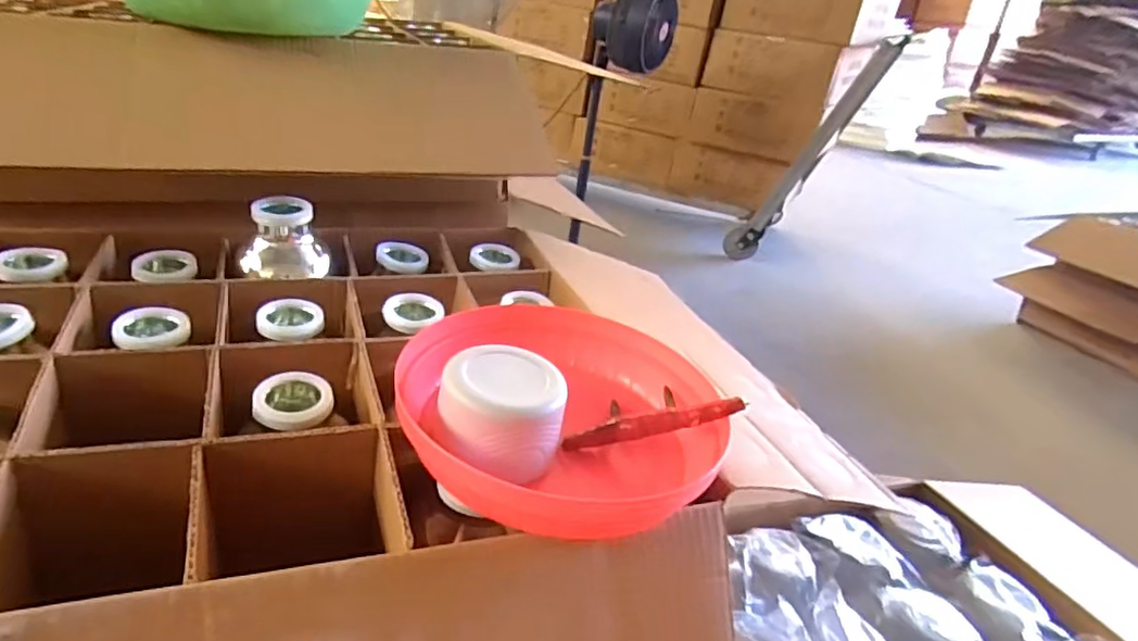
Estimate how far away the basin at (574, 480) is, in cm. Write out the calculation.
Endpoints: (396, 421), (730, 423)
Real span ≈ 24.3 cm
Span in pixels = √((730 − 396)² + (423 − 421)²) = 334 px
Focal length ≈ 650 px
Distance from the camera = focal length × real span / span in pixels = 650 × 24.3 / 334 = 47.3 cm
